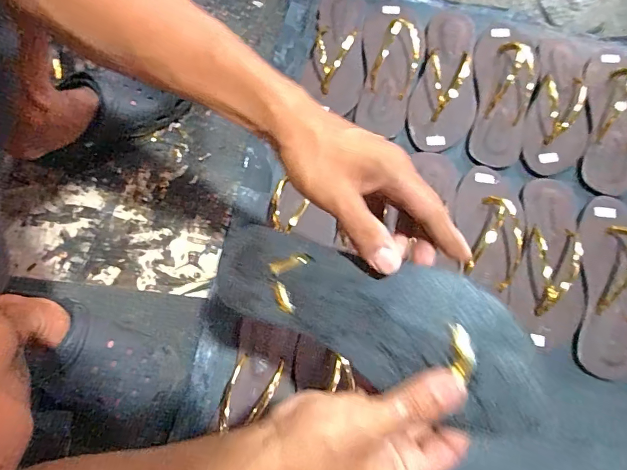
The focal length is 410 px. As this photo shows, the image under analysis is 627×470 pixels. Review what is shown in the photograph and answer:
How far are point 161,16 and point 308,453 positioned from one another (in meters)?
0.287

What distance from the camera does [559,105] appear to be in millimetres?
593

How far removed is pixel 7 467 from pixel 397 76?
24.04 inches

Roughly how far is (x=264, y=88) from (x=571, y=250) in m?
0.480

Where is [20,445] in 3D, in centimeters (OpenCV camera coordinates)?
(-14.6, 10.5, 19.5)

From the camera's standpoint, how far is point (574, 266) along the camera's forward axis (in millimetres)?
543

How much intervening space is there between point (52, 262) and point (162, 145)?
0.223m

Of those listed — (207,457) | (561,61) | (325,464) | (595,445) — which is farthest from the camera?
(561,61)

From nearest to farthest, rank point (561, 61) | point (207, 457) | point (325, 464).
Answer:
point (325, 464)
point (207, 457)
point (561, 61)

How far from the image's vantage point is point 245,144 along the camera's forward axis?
58.4 centimetres

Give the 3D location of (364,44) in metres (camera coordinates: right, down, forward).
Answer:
(0.075, -0.286, 0.612)

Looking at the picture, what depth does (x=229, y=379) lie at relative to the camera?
483 mm

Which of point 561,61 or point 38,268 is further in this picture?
point 561,61

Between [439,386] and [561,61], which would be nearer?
[439,386]

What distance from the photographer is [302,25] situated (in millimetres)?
648

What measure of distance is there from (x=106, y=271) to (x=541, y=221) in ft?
1.935

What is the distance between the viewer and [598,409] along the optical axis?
0.516 meters

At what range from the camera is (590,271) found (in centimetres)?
54.4

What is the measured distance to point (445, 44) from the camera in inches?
24.37

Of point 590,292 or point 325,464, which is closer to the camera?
point 325,464

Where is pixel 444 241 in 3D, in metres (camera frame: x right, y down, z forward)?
(0.093, 0.004, 0.296)

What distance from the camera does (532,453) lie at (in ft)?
1.675

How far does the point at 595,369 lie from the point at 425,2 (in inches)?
22.57
